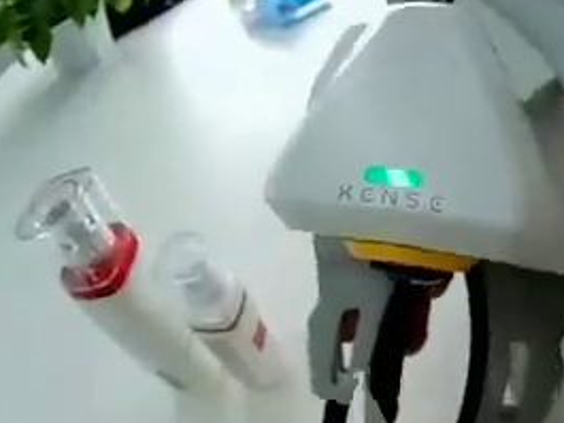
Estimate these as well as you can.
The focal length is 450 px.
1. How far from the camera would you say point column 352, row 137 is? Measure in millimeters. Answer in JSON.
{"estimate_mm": 77}
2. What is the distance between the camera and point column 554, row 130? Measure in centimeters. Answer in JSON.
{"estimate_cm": 6.9}
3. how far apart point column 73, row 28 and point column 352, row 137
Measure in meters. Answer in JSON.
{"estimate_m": 0.864}
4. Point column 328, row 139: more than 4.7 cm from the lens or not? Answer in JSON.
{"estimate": true}
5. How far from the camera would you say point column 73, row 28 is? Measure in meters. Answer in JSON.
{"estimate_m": 0.748}
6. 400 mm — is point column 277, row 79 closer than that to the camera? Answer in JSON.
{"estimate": false}
